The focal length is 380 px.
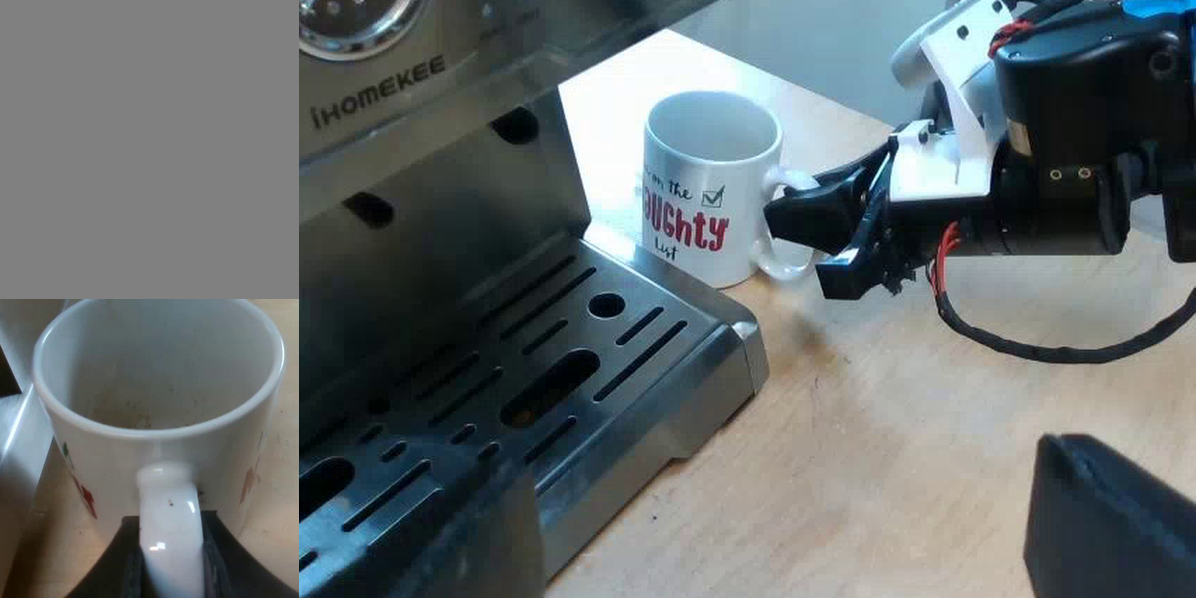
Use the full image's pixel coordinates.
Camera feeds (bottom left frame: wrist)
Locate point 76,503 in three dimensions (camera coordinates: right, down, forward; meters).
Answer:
(-0.039, 0.030, 0.207)

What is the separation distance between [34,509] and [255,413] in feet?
0.45

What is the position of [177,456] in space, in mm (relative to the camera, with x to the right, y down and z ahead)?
(8, 2, 110)

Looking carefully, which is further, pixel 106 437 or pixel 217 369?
pixel 217 369

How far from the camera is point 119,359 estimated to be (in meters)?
0.17

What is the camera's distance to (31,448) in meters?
0.18

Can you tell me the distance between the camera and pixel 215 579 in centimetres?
7.8

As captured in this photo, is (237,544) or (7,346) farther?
(7,346)

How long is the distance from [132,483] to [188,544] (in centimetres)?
3.3

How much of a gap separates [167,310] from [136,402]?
0.142 ft

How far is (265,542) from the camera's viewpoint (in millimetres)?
179

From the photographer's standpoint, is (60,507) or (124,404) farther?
(60,507)

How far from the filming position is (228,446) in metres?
0.12

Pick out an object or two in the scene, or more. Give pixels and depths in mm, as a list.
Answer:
- mug (163, 380): 173 mm

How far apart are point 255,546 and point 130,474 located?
9.3 cm

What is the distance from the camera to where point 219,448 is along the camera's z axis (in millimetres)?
114

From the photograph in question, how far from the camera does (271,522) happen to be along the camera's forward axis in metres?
0.18

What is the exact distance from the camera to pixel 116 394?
173mm
